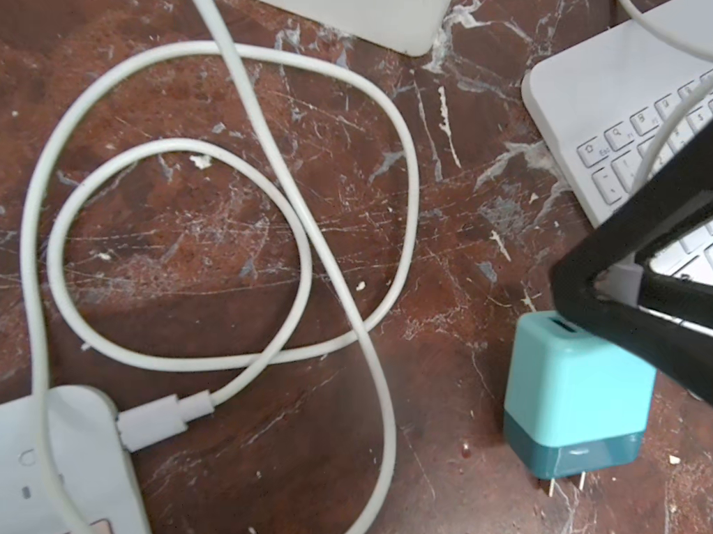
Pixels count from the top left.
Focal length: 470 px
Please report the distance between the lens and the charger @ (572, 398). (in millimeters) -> About 141 mm from the camera.
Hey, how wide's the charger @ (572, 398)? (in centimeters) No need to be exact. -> I'd estimate 4 cm.
